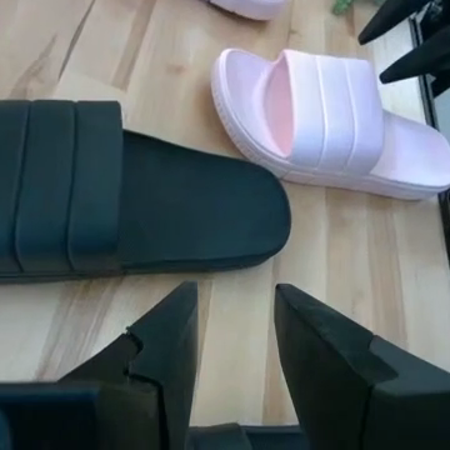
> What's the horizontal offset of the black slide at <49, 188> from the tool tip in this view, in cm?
left by 7.8
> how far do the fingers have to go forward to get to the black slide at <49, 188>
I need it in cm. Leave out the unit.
7.9
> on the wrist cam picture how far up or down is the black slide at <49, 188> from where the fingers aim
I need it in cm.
up by 1.1
